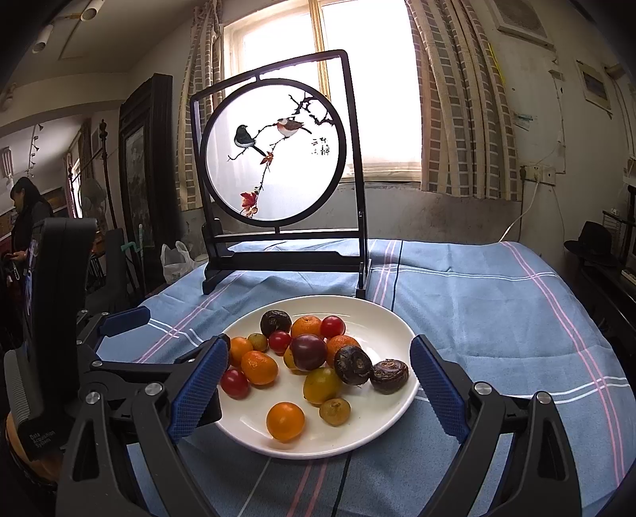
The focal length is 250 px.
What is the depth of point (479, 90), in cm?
58.3
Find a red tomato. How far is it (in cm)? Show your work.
Pixel: (332, 325)
Edge pixels: (320, 329), (344, 322)
Size in pixels = sqrt((344 - 320)**2 + (329 - 322)**2) = 25 px
Actual size ~ 3.0 cm
Depth = focal length * actual size / size in pixels = 250 * 3.0 / 25 = 30.0 cm
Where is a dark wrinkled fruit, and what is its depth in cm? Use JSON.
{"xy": [389, 374], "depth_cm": 22.1}
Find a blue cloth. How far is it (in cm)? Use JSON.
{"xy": [495, 311], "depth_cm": 32.1}
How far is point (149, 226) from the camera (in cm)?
134.9
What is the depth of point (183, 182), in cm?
105.4
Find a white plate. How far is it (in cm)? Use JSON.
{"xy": [381, 333], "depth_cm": 30.9}
